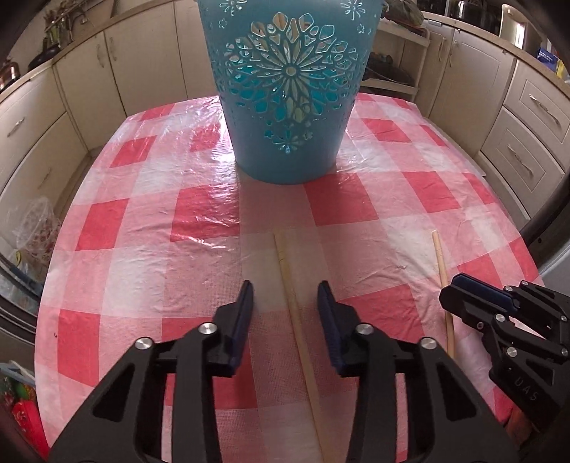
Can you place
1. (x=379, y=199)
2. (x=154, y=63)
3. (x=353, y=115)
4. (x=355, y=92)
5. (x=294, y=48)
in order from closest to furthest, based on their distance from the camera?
(x=294, y=48) < (x=355, y=92) < (x=379, y=199) < (x=353, y=115) < (x=154, y=63)

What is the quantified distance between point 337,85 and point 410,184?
131mm

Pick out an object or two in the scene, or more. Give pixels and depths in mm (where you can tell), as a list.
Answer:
- blue cut-out plastic basket (285, 107): 120 mm
- red-and-white checked cloth (143, 267): 133 mm
- bagged waste bin (32, 232)

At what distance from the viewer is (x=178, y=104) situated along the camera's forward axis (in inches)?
11.18

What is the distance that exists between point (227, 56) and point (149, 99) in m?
1.11

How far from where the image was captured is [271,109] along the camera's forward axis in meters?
0.12

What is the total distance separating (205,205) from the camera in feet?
0.55

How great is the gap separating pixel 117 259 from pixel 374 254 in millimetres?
194

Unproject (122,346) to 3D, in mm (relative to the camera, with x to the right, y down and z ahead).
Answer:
(-103, 74, 98)

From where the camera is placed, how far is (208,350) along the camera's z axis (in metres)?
0.07

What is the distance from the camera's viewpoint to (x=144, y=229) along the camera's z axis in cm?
15.1

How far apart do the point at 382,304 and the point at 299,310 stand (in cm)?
5.4

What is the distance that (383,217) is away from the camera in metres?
0.17

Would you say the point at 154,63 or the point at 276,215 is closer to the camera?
the point at 276,215

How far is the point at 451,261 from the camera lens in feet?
0.46

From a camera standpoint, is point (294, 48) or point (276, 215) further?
point (276, 215)

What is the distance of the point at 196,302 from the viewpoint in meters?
0.12

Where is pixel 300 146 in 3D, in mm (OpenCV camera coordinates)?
(12, -61, 149)
